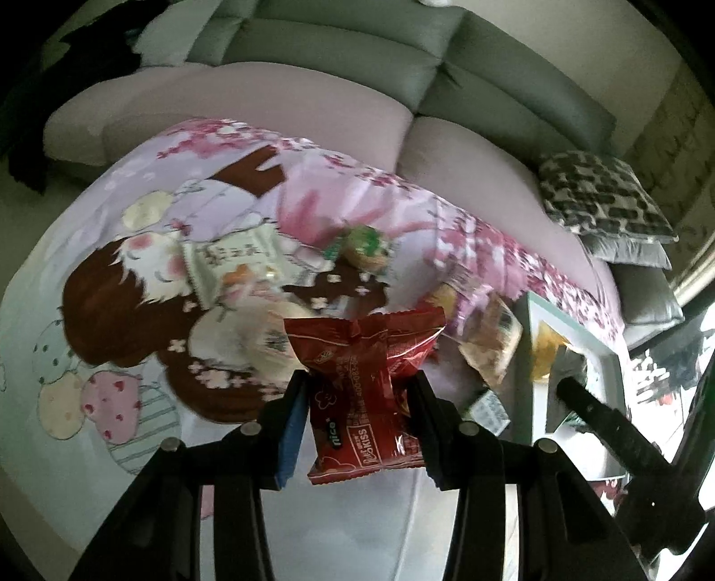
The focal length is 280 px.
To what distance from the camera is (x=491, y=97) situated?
0.703 meters

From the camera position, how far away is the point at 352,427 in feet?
0.314

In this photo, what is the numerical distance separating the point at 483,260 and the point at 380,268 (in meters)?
0.168

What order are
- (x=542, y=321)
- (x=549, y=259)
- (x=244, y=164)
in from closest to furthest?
(x=542, y=321), (x=244, y=164), (x=549, y=259)

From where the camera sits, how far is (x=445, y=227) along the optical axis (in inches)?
14.54

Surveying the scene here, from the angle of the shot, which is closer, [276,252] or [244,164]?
[276,252]

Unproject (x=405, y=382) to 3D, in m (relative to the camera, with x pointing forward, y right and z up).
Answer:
(0.106, 0.020, -0.037)

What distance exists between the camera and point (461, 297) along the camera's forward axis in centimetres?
25.5

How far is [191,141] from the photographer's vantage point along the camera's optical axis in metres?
0.314

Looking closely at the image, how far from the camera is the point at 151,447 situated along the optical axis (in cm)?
13.4

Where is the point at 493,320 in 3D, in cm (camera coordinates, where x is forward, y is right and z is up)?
(26.1, 14.2, -3.0)

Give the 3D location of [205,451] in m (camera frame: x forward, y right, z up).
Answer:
(0.063, -0.046, -0.048)

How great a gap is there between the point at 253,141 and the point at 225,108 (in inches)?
8.34

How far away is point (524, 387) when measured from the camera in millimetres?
244

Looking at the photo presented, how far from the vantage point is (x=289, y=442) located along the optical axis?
0.074m

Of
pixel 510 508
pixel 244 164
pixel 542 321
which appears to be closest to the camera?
pixel 510 508

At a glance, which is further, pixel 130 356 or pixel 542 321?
pixel 542 321

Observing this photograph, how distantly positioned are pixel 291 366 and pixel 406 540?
0.172 m

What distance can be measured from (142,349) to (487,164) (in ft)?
2.446

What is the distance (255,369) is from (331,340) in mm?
124

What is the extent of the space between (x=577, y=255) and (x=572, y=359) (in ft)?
1.710

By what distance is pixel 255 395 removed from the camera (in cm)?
18.6

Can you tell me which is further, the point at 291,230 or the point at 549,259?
the point at 549,259
